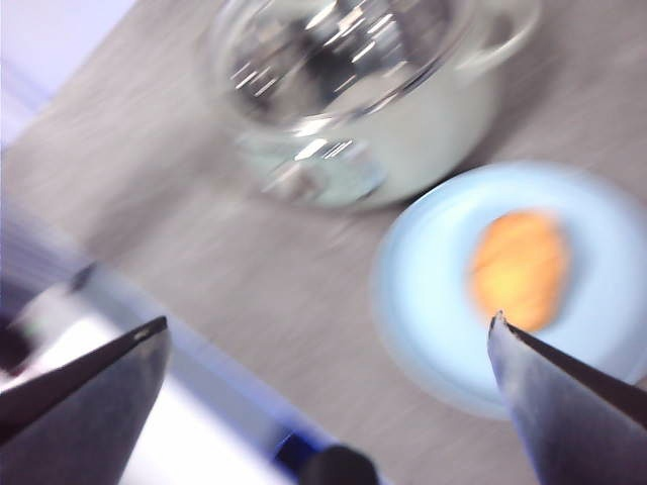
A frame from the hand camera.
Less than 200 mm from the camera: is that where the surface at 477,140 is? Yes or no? No.
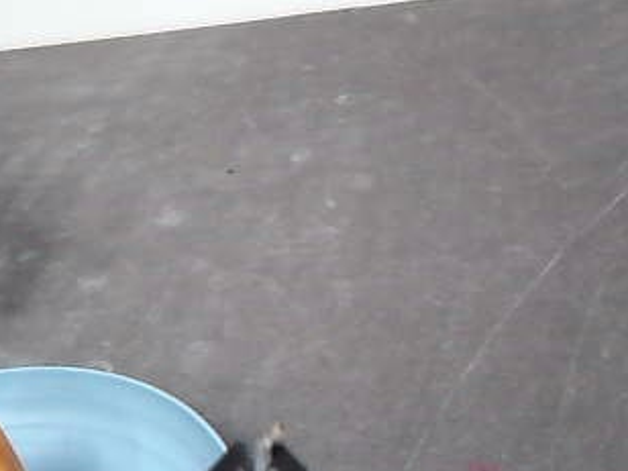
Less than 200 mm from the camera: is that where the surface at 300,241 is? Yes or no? No.
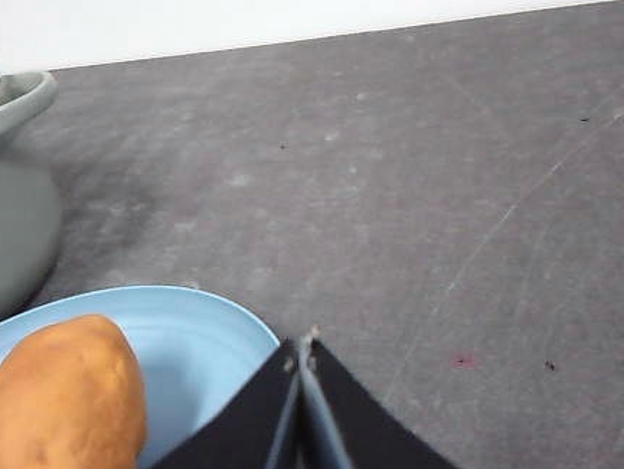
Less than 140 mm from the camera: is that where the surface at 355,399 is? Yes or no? Yes.
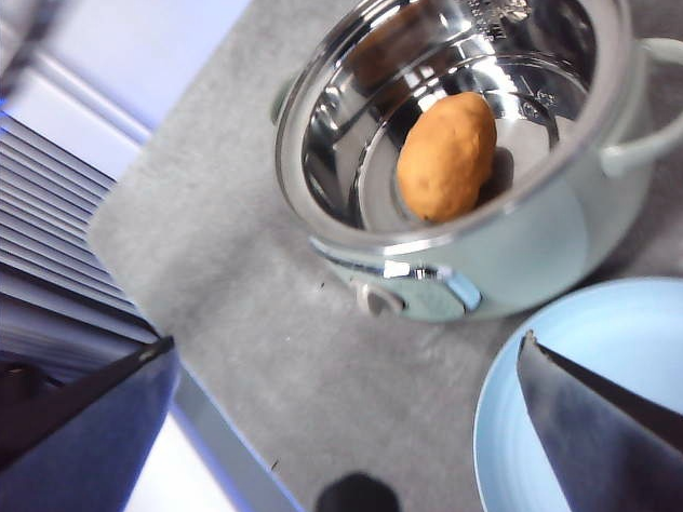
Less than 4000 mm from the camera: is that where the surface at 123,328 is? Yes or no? Yes.
